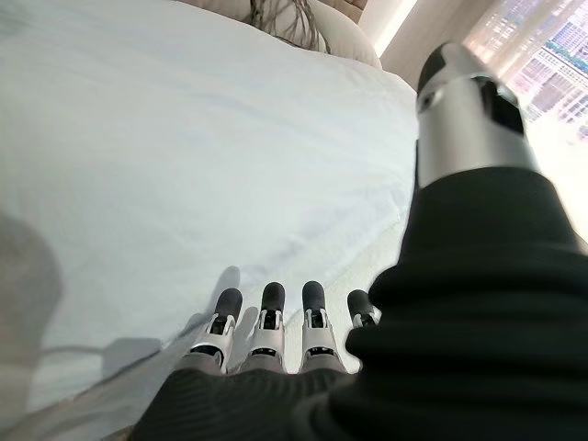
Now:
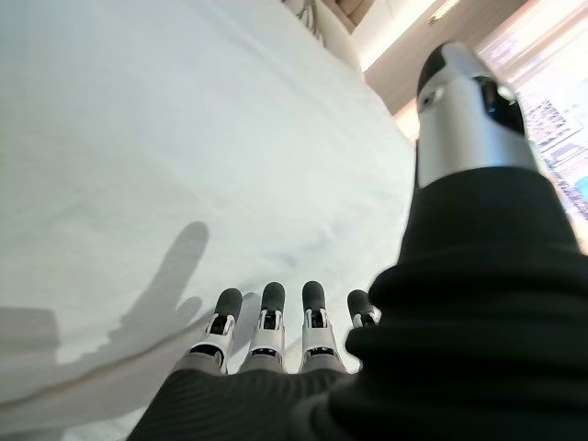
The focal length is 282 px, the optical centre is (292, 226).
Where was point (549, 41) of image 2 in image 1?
out of view
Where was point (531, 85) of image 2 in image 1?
[579, 17]
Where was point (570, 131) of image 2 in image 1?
out of view
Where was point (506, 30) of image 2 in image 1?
out of view
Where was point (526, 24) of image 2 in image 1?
out of view
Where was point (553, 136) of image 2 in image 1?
out of view
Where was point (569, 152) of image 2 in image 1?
out of view
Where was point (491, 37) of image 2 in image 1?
out of view
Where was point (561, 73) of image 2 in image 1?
out of view
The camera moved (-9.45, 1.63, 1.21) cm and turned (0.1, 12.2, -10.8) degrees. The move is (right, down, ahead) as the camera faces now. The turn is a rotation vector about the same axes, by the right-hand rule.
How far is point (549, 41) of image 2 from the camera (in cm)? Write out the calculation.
Match in image 1: out of view, so can't triangulate
Depth by eye ≈ 150.0 cm
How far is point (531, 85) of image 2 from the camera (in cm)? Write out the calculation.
Match in image 1: (579, 17)
Lens distortion: too large to triangulate
Depth by eye ≈ 157.2 cm
